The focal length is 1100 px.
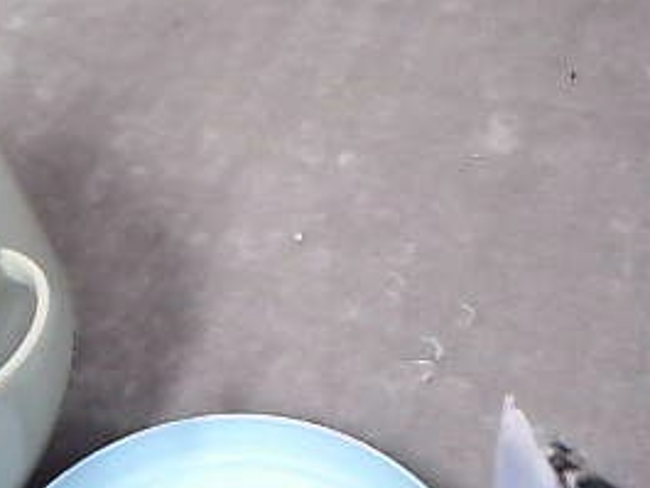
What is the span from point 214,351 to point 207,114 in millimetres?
155

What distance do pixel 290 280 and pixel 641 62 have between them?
8.28 inches

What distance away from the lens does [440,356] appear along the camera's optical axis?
47.2 cm

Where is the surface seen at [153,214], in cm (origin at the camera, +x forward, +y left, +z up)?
(54.2, 8.5, 1.5)

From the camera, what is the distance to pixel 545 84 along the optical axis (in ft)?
1.865

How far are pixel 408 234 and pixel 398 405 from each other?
9.1 centimetres

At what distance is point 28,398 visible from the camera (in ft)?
1.264

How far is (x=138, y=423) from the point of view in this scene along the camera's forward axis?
465 mm

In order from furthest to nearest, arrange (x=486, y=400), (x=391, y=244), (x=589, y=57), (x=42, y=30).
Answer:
(x=42, y=30)
(x=589, y=57)
(x=391, y=244)
(x=486, y=400)

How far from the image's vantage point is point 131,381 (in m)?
0.479

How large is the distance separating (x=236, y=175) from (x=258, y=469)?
0.172 metres

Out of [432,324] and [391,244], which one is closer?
[432,324]

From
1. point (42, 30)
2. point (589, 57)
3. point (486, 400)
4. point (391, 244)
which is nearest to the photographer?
point (486, 400)

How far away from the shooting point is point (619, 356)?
1.519 feet

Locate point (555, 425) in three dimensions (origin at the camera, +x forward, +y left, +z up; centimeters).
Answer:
(44.6, -8.9, -7.1)

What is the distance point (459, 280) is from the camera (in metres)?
0.496

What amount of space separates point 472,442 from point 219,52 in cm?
27.7

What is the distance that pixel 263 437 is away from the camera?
1.425ft

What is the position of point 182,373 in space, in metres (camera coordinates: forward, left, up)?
(0.480, 0.062, -0.057)

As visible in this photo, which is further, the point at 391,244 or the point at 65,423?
the point at 391,244

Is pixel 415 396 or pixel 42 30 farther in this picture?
pixel 42 30

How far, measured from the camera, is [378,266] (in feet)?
1.663

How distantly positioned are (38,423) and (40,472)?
0.060 metres
